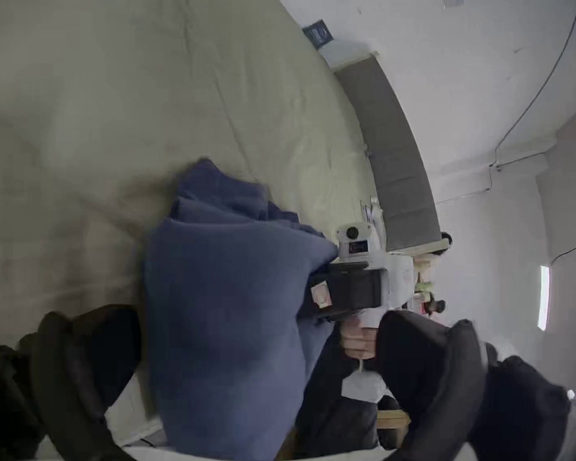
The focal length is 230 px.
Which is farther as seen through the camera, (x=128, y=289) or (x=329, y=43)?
(x=329, y=43)

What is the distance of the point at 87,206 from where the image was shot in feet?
0.247

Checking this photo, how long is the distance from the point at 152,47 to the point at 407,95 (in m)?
2.196

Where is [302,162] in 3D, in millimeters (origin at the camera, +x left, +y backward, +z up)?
(-22, -323, 98)

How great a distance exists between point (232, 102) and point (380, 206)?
3.337ft

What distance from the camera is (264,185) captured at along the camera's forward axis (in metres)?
0.216

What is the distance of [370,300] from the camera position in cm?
14.9

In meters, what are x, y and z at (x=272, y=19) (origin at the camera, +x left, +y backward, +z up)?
(0.020, -0.404, 0.518)

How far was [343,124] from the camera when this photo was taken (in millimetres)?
797

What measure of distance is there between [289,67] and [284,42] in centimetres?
12.3

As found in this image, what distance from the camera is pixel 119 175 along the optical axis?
9.1 cm

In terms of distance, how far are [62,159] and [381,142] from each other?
123.7 cm

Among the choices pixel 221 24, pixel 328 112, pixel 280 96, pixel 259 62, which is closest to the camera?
pixel 221 24

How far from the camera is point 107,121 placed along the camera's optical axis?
84 millimetres

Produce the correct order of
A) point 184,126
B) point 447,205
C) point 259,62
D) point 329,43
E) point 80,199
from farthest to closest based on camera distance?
point 447,205
point 329,43
point 259,62
point 184,126
point 80,199

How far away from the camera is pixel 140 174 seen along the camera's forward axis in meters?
0.103

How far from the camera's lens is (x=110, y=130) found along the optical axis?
8.6cm

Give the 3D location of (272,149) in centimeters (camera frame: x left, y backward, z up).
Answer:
(1.7, -24.4, 9.0)

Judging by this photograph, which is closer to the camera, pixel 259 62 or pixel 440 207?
pixel 259 62

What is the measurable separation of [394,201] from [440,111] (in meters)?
1.817

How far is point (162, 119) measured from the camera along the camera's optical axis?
0.118 meters

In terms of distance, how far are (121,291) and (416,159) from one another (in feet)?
4.065

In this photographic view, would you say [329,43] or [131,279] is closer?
[131,279]
